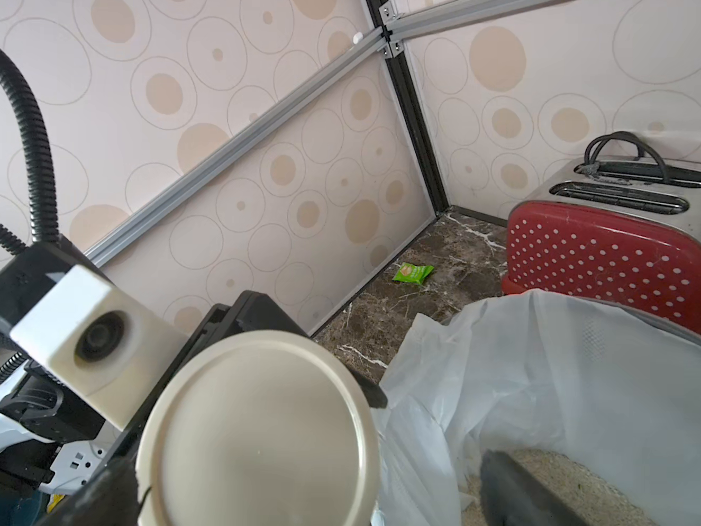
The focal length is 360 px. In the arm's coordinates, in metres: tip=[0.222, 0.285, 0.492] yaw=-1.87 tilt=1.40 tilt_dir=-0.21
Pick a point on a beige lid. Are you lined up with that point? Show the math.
Beige lid: pixel (256, 464)
Spot straight below the gripper: (357, 520)
Offset right in the image ≈ -0.028 m
Offset up in the image ≈ 0.014 m
Image right, in the arm's axes = (cos(yaw), sin(yaw)) = (cos(-1.87), sin(-1.87)) = (-0.295, -0.956)
Image up, in the arm's axes = (-sin(yaw), cos(yaw)) = (0.956, -0.295)
Move = offset right × image right + offset up × image up = -0.028 × (-0.295, -0.956) + 0.014 × (0.956, -0.295) = (0.022, 0.023) m
Target = tip + move = (0.222, 0.285) + (0.022, 0.023) = (0.244, 0.308) m
Distance to move = √(0.022² + 0.023²) = 0.032 m
Lined up (within 0.02 m)? 0.032 ≥ 0.02, so no
